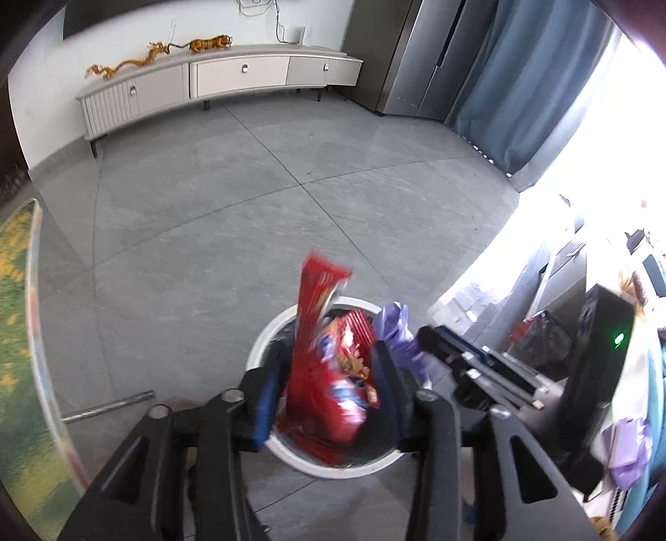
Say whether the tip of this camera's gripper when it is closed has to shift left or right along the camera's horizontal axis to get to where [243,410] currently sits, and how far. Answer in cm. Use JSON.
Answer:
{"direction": "left", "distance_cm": 2.7}

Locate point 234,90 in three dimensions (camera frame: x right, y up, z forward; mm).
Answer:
(-549, 1099, 1105)

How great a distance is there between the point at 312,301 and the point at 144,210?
35.71 inches

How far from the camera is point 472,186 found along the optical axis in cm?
127.3

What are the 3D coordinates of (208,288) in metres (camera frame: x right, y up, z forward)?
(-0.314, -0.019, 0.610)

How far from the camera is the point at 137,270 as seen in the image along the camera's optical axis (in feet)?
1.91

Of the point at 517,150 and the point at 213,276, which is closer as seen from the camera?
the point at 213,276

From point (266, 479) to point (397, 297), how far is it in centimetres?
58.7

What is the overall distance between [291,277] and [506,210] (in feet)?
4.50

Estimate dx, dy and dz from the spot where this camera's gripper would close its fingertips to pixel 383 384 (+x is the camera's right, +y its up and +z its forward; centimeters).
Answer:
(2.0, -0.4, -4.2)

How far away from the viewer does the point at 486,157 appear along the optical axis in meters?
1.70

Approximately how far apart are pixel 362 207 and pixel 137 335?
0.83 m

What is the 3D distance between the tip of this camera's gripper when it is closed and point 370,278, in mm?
617

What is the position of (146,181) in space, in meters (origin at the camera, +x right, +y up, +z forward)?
(-0.733, 0.398, 0.774)

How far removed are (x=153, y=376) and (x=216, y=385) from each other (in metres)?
0.16

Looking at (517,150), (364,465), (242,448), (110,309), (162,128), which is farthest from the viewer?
(517,150)

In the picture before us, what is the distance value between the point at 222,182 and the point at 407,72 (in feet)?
4.78

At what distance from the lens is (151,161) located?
2.773ft

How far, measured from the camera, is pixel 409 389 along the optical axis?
0.08m

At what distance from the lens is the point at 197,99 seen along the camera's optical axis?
1.01m

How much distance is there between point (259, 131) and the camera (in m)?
1.09

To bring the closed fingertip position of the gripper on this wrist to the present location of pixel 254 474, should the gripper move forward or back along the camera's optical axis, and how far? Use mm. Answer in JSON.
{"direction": "forward", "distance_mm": 274}

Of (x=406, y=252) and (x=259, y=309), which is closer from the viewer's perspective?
(x=259, y=309)

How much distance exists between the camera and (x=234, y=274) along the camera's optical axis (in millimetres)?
647

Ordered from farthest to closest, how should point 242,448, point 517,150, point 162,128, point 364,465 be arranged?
1. point 517,150
2. point 162,128
3. point 364,465
4. point 242,448

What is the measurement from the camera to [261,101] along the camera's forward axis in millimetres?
1338

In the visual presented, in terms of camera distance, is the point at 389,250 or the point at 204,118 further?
the point at 204,118
